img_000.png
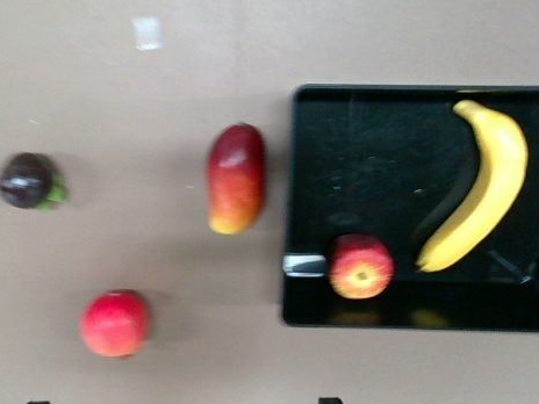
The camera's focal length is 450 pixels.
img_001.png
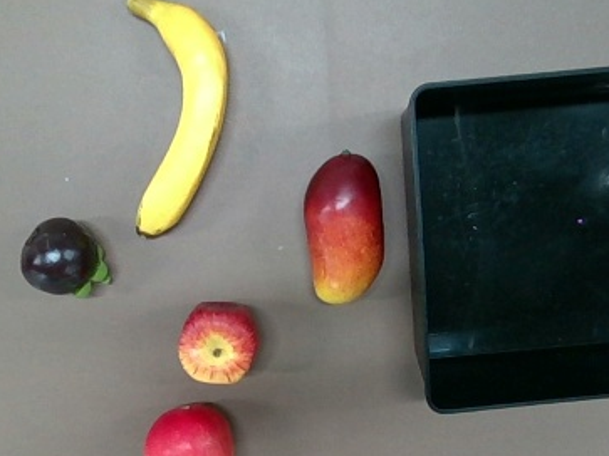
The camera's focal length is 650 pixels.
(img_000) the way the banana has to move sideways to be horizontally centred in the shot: left.
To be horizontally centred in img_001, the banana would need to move right.
